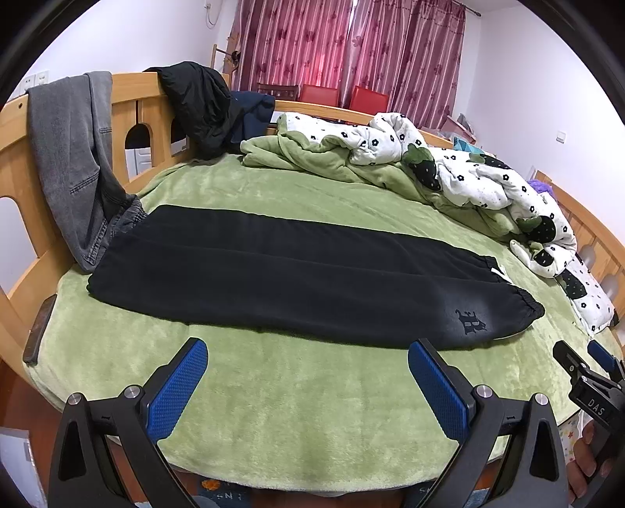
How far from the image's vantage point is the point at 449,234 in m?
0.662

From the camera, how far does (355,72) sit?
1.713 meters

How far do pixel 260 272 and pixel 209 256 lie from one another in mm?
98

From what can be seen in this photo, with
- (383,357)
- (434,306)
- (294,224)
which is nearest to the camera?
(383,357)

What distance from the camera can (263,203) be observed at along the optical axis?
612mm

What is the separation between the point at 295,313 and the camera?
338mm

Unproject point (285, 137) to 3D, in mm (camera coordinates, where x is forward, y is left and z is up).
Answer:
(821, 89, 514)

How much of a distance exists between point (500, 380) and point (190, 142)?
47.72 inches

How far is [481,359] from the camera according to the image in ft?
1.059

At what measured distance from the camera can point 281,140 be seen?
810 mm

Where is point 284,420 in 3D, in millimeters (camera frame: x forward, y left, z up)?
(230, 27, -166)

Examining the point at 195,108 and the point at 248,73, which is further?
the point at 248,73

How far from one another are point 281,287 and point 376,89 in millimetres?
2423

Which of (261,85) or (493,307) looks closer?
(493,307)

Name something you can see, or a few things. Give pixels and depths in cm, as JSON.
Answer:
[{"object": "bed", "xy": [313, 399], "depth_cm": 25.5}]

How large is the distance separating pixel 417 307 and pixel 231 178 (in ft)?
2.196

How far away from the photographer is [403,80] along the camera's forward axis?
1713 millimetres

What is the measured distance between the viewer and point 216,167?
789mm
